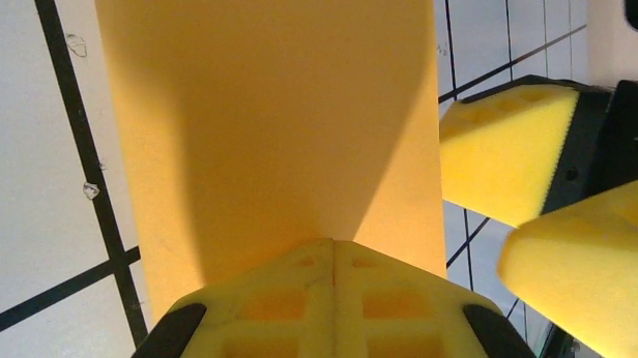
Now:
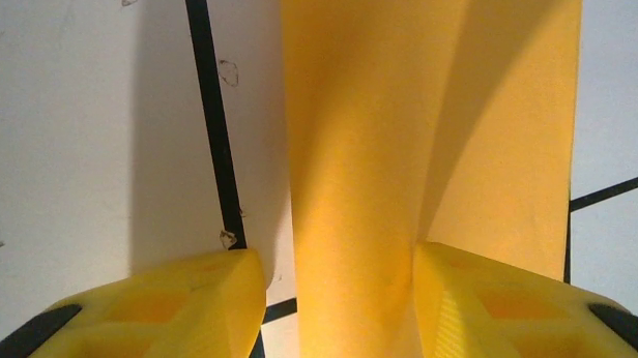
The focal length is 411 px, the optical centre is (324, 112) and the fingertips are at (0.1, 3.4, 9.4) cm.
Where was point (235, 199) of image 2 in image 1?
[94, 155]
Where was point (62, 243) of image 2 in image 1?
out of view
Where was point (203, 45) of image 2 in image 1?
[49, 16]
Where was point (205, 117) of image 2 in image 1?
[57, 79]
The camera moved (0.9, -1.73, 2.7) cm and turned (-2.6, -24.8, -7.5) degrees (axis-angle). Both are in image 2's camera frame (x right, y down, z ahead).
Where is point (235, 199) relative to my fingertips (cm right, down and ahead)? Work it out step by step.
Same point in image 1: (94, 155)
Lens distortion: small
With the camera's turn undone = (94, 155) rotated by (2.6, 24.8, 7.5) degrees = (290, 116)
Parallax in y = 116 − 199 = -83 px
Pixels from centre = 116 − 112 = 4 px
Depth = (focal length × move down − pixels from centre × move ahead) ÷ parallax = (411 × (-1.73) − 4 × 2.7) ÷ (-83) = (-711.03 − 10.8) ÷ (-83) = -721.83 ÷ (-83) = 8.7 cm
Right of the camera = (x − centre x) × depth ÷ focal length = (235 − 324) × 8.7 ÷ 411 = -1.9 cm
Down from the camera = (y − centre y) × depth ÷ focal length = (199 − 112) × 8.7 ÷ 411 = 1.8 cm
Offset = (right, down, depth) − fingertips = (-1.9, 1.8, 8.7) − (0.1, 3.4, 9.4) = (-2.0, -1.6, -0.7) cm
If I closed now, would that point be between the fingertips? maybe
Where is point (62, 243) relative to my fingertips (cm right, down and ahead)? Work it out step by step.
Same point in image 1: out of view, so can't triangulate
Depth by eye ≈ 7.6 cm
Right of the camera = (x − centre x) × depth ÷ focal length = (62 − 324) × 7.6 ÷ 411 = -4.8 cm
Down from the camera = (y − centre y) × depth ÷ focal length = (243 − 112) × 7.6 ÷ 411 = 2.4 cm
Offset = (right, down, depth) − fingertips = (-4.8, 2.4, 7.6) − (0.1, 3.4, 9.4) = (-4.9, -1.0, -1.8) cm
If I closed now, would that point be between the fingertips? no
